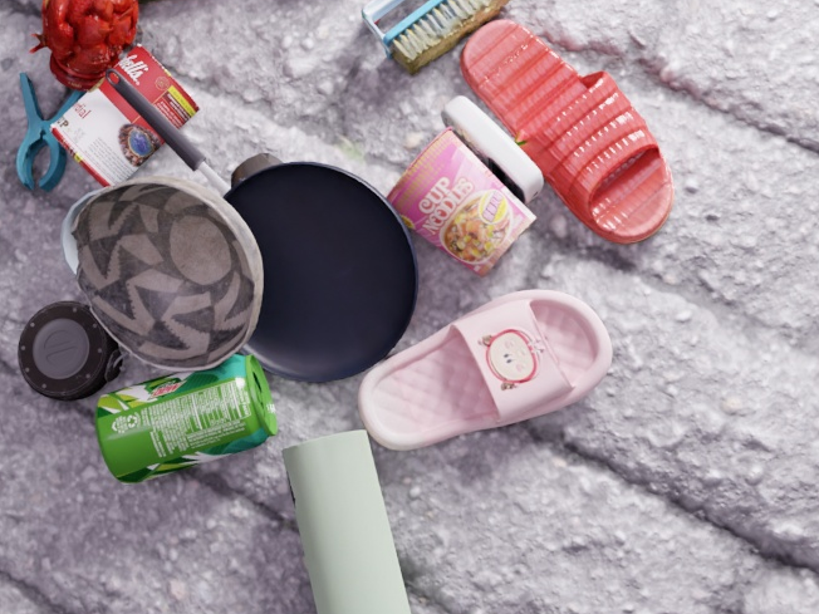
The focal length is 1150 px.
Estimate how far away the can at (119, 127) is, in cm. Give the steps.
Edge pixels: (74, 160), (169, 72)
Real span parallel to the image plane ~ 12.3 cm
Apparent span = sqrt((169 - 74)**2 + (160 - 72)**2) = 129 px
Depth = focal length * real span / apparent span = 1150 * 12.3 / 129 = 109.7 cm
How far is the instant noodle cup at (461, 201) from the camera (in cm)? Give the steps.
Edge pixels: (412, 161), (504, 253)
Real span parallel to the image plane ~ 11.4 cm
Apparent span = sqrt((504 - 412)**2 + (253 - 161)**2) = 130 px
Depth = focal length * real span / apparent span = 1150 * 11.4 / 130 = 100.8 cm
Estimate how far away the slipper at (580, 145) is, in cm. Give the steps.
Edge pixels: (487, 22), (655, 233)
Real span parallel to the image plane ~ 23.9 cm
Apparent span = sqrt((655 - 487)**2 + (233 - 22)**2) = 270 px
Depth = focal length * real span / apparent span = 1150 * 23.9 / 270 = 101.8 cm
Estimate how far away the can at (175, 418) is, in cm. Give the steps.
Edge pixels: (98, 445), (271, 394)
Real span parallel to the image plane ~ 15.8 cm
Apparent span = sqrt((271 - 98)**2 + (445 - 394)**2) = 180 px
Depth = focal length * real span / apparent span = 1150 * 15.8 / 180 = 100.9 cm
